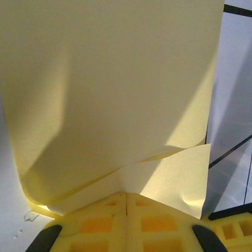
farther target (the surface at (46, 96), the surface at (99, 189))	the surface at (99, 189)
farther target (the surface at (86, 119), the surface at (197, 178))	the surface at (197, 178)
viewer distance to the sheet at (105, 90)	7.6 cm
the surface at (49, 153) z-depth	6.6 cm
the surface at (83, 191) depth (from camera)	7.8 cm
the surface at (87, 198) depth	7.9 cm
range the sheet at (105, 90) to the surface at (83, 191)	3.9 cm
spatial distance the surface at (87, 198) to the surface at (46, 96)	4.2 cm
